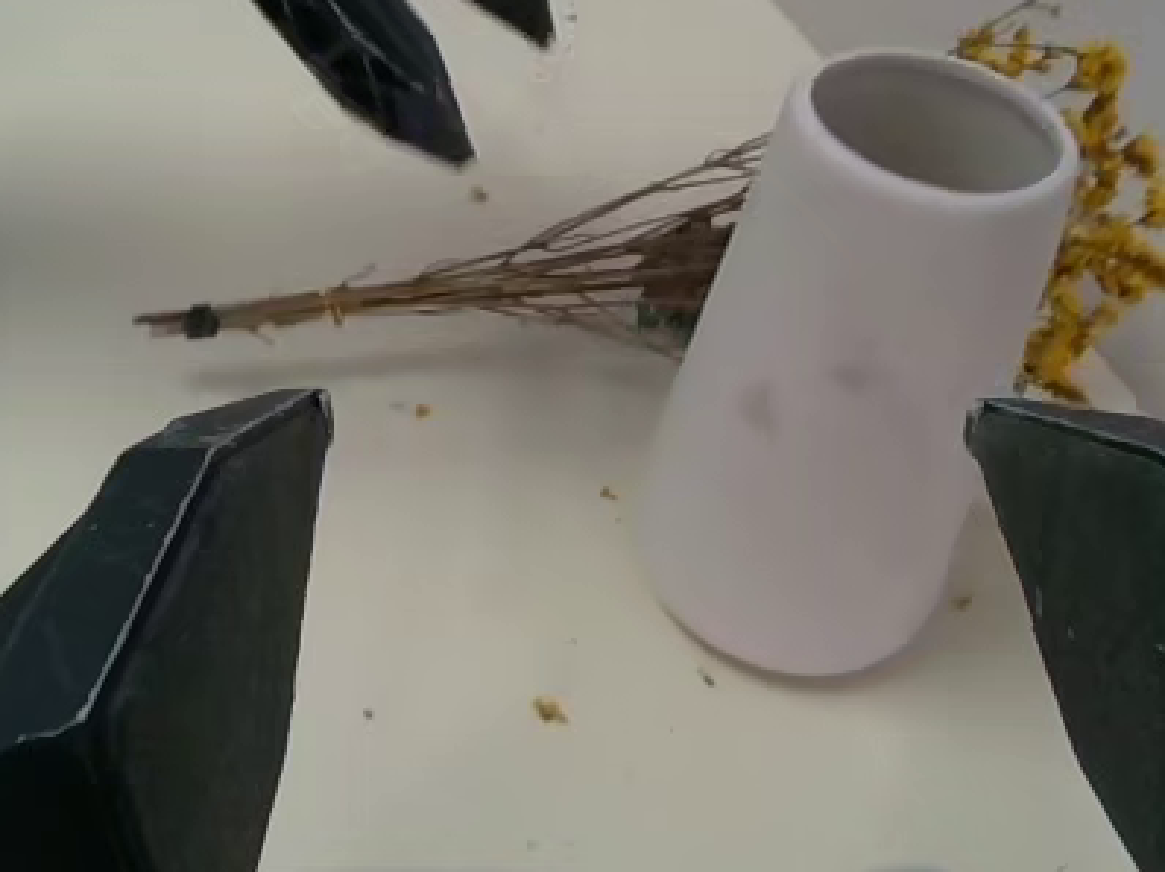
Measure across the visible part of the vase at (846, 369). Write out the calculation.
Physical span ≈ 14.5 cm
Edges: (749, 663), (950, 60)
Span in the image = √((950 − 749)² + (663 − 60)²) = 636 px
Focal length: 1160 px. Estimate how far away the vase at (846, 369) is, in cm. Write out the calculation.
Distance = focal length × physical span / span in the image = 1160 × 14.5 / 636 = 26.4 cm
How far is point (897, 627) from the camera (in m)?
0.275
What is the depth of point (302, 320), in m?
0.341
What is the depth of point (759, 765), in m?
0.266
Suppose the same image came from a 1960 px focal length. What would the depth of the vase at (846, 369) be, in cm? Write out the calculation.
Distance = focal length × physical span / span in the image = 1960 × 14.5 / 636 = 44.7 cm
